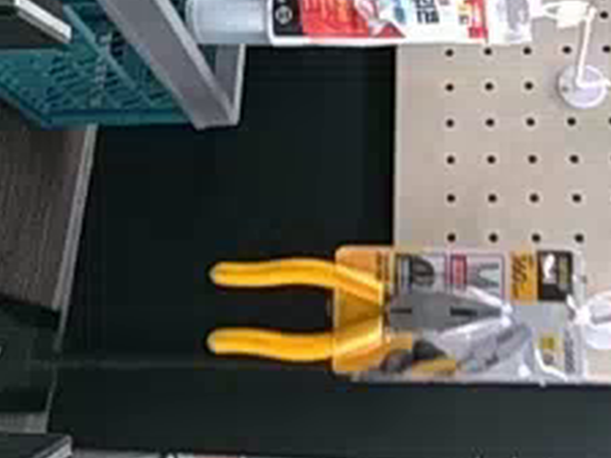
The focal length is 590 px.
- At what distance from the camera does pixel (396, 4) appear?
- 353mm
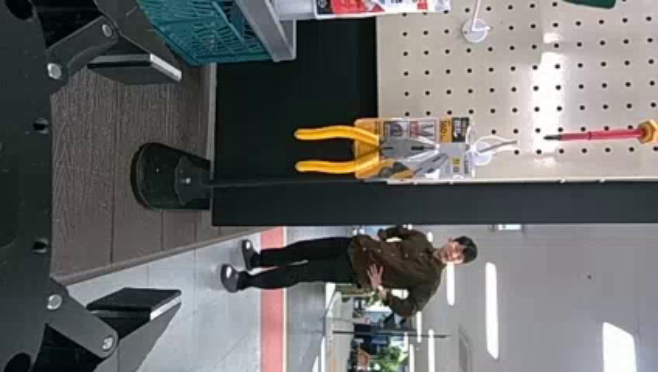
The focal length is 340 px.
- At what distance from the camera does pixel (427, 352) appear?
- 2076mm
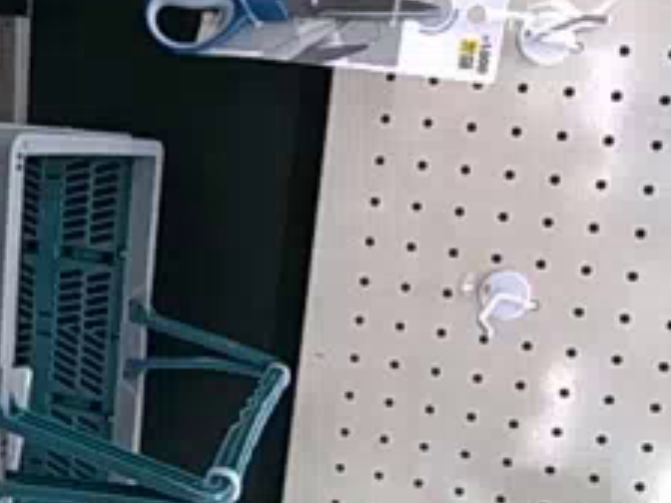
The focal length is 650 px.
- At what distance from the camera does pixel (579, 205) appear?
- 456mm
